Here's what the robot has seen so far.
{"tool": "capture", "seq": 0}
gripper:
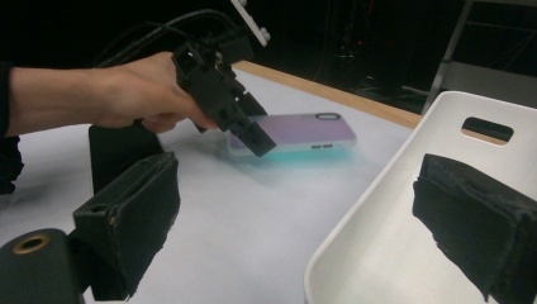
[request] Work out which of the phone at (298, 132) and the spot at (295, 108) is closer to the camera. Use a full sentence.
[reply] The phone at (298, 132) and the spot at (295, 108) differ in depth, and the closer of them is the phone at (298, 132).
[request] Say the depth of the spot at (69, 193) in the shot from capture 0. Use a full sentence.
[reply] The distance from the camera to the spot at (69, 193) in the shot from capture 0 is 11.1 inches.
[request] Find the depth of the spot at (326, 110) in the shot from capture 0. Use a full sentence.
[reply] In camera coordinates, the spot at (326, 110) in the shot from capture 0 has a depth of 17.4 inches.
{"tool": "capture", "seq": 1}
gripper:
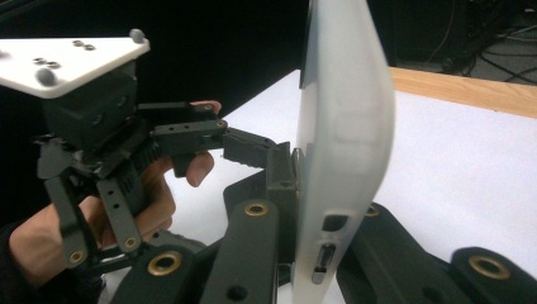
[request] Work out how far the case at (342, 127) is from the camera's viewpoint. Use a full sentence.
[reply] Along the camera's viewing axis, the case at (342, 127) is 1.9 inches out.
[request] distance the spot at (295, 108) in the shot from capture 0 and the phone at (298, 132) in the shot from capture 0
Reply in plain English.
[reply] Straight-line distance, the spot at (295, 108) in the shot from capture 0 to the phone at (298, 132) in the shot from capture 0: 5.5 inches.
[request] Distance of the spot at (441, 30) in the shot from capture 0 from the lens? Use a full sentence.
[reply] The spot at (441, 30) in the shot from capture 0 lies at roughly 68.0 inches from the camera.
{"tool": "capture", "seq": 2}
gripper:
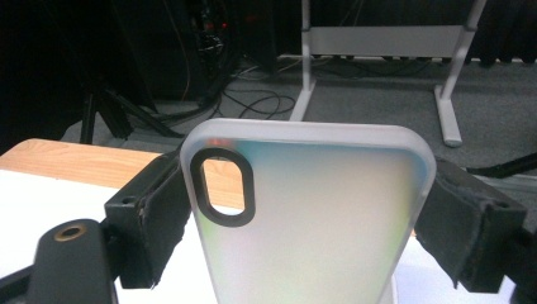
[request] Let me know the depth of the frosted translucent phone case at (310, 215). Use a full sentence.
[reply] The frosted translucent phone case at (310, 215) sits 3.2 inches from the camera.
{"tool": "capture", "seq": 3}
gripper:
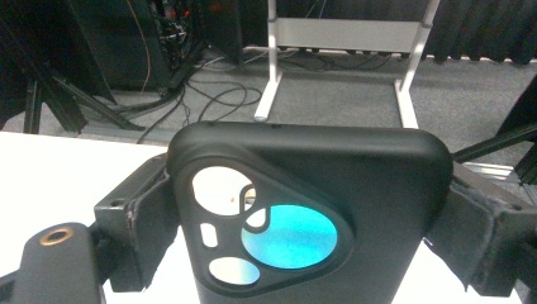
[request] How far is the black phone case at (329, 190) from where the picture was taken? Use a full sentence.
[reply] The z-distance from the camera to the black phone case at (329, 190) is 2.9 inches.
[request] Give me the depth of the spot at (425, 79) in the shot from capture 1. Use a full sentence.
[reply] The spot at (425, 79) in the shot from capture 1 is at a depth of 18.7 inches.
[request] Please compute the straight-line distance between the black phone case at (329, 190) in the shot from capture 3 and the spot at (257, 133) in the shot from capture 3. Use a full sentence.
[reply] The actual distance between the black phone case at (329, 190) in the shot from capture 3 and the spot at (257, 133) in the shot from capture 3 is close to 1.0 inches.
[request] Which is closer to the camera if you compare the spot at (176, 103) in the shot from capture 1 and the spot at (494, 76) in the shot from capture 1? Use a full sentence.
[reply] When the spot at (176, 103) in the shot from capture 1 and the spot at (494, 76) in the shot from capture 1 are compared by distance to the camera, the closer is the spot at (176, 103) in the shot from capture 1.
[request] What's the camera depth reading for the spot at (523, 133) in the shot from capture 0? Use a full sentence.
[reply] Looking through the camera, the spot at (523, 133) in the shot from capture 0 is about 9.9 inches away.
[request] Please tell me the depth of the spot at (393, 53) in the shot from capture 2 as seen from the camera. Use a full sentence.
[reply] Relative to the camera, the spot at (393, 53) in the shot from capture 2 sits at a depth of 56.7 inches.
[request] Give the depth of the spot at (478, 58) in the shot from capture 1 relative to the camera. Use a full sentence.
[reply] The camera depth at the spot at (478, 58) in the shot from capture 1 is 58.8 inches.
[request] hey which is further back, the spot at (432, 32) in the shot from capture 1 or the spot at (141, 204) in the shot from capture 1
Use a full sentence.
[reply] Of the spot at (432, 32) in the shot from capture 1 and the spot at (141, 204) in the shot from capture 1, the more distant from the viewpoint is the spot at (432, 32) in the shot from capture 1.
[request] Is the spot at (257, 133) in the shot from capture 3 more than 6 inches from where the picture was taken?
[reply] No
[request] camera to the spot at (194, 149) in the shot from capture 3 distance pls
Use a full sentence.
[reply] Measured from the camera, the spot at (194, 149) in the shot from capture 3 is 2.9 inches away.
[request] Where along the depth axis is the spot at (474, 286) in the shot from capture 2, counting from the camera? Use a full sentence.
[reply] By my estimate, the spot at (474, 286) in the shot from capture 2 is 2.8 inches from the camera.
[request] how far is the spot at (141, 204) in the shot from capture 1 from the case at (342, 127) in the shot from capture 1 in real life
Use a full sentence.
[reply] The direct distance between the case at (342, 127) in the shot from capture 1 and the spot at (141, 204) in the shot from capture 1 works out to 7.5 inches.
